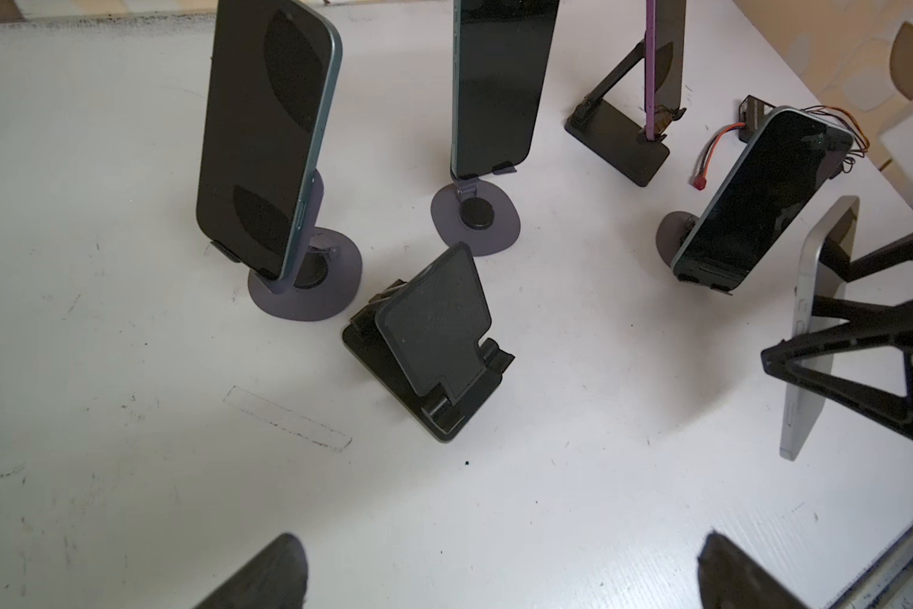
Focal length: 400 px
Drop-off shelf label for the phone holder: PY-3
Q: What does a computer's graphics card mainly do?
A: It produces the images that are shown on the screen.
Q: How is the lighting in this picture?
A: Soft, with faint shadows
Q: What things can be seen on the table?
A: There are several phones or similar devices on stands, an empty black stand, and a small dark part with red and black wires.
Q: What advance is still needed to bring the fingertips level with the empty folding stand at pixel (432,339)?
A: ~14.6 cm
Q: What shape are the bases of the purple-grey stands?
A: Flat and rounded
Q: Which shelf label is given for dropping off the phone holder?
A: The phone holder's drop-off shelf label is PY-3.
